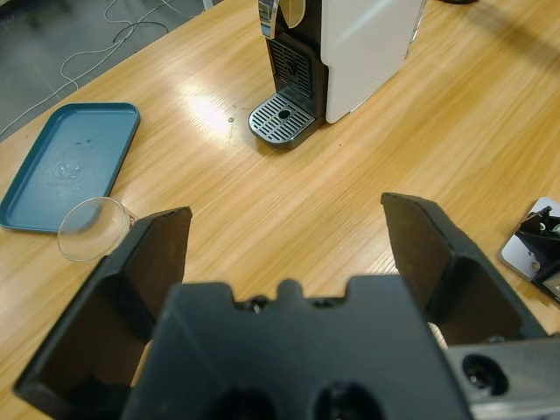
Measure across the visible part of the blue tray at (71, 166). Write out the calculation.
Physical size: about 23.9 cm
Opposite edges: (36, 231), (106, 103)
Size in pixels = sqrt((106 - 36)^2 + (231 - 103)^2) = 146 px
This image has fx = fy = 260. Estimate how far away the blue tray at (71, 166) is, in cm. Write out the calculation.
Depth = focal length * physical size / size in pixels = 260 * 23.9 / 146 = 42.6 cm
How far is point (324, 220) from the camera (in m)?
0.34
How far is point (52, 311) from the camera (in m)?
0.32
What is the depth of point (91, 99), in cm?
46.5
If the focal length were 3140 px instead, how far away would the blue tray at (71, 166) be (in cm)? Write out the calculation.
Depth = focal length * physical size / size in pixels = 3140 * 23.9 / 146 = 514.0 cm
